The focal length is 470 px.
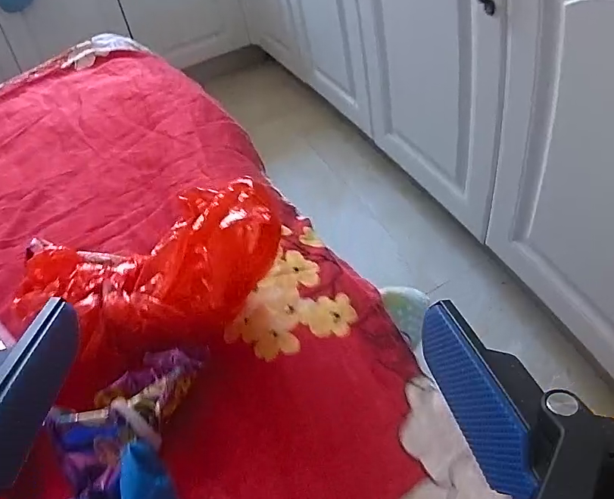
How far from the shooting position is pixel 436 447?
16.6 centimetres

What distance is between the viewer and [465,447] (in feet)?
0.552

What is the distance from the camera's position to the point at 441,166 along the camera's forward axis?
33.85 inches

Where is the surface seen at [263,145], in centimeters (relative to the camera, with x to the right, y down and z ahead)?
(-12.6, -30.3, 132.3)

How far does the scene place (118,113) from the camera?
36.9 cm

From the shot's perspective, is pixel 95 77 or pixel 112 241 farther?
pixel 95 77

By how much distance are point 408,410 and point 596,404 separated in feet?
2.245

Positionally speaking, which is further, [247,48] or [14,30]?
[247,48]

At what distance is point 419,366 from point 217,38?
1.629 metres

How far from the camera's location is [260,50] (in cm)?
164.4

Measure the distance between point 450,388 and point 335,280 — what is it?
12.0 cm

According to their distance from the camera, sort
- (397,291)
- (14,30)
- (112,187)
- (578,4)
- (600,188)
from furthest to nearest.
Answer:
(14,30), (600,188), (578,4), (112,187), (397,291)

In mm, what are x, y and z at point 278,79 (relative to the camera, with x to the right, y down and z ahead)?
(-92, -596, 1554)

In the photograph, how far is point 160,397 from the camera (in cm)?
17.4

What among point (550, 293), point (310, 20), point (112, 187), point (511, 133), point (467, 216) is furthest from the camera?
point (310, 20)

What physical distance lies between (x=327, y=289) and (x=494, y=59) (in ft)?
1.704

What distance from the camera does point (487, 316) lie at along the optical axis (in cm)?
82.1

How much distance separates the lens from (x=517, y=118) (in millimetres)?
590

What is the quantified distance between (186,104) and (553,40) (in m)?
0.429

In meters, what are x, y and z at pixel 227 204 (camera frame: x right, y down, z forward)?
(-0.031, -0.017, 0.177)

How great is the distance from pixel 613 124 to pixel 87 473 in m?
0.565

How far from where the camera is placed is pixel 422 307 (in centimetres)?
26.8

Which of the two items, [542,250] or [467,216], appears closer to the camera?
[542,250]
